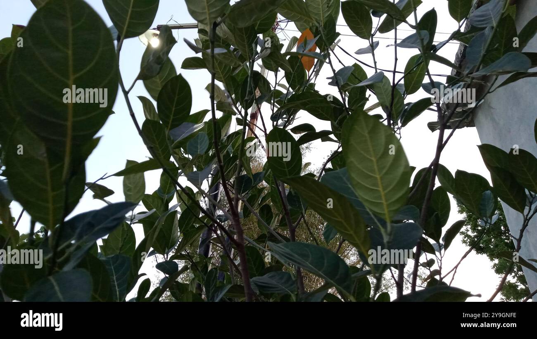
Question: I'm curious how long the green leaf at <376, 164> is. Round it. Say it as you would aloud.
Answer: fourteen centimetres

Question: check: width of the green leaf at <376, 164> < 17 centimetres?
Answer: yes

